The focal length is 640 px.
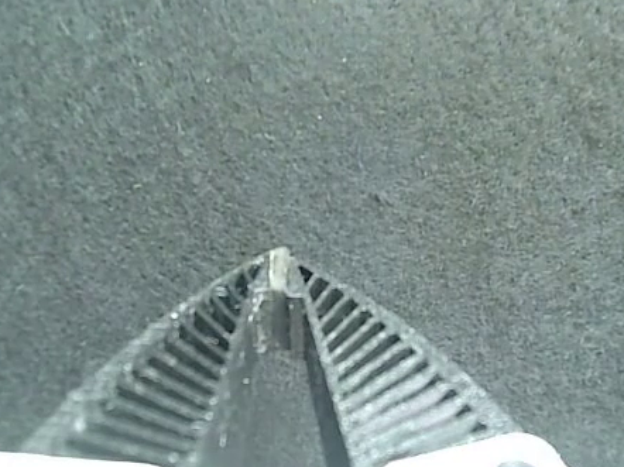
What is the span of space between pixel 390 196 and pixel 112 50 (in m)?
0.07

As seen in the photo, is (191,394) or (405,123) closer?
(191,394)

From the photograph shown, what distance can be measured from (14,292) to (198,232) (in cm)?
3.7

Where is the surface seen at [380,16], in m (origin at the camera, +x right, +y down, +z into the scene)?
(0.015, -0.048, 0.137)

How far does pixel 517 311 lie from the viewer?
136mm

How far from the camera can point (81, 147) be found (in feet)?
0.44

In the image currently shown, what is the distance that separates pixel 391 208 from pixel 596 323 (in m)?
0.05

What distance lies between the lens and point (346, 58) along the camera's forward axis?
0.445ft

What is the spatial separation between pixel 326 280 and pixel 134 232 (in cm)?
4.3

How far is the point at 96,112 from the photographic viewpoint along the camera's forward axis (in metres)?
0.13

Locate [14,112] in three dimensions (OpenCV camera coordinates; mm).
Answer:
(-61, -25, 133)

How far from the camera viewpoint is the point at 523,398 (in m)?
0.14

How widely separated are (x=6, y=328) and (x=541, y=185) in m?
0.11

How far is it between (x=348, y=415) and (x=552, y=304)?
0.07m

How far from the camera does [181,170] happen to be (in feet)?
0.44

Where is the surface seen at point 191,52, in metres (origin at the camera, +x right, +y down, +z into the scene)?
(-0.026, -0.038, 0.134)

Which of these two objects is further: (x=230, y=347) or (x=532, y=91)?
(x=532, y=91)

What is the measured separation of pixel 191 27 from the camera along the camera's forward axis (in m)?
0.14

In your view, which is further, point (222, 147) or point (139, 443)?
point (222, 147)

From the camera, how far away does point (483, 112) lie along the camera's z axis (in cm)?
13.7

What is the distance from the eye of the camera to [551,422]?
0.14m
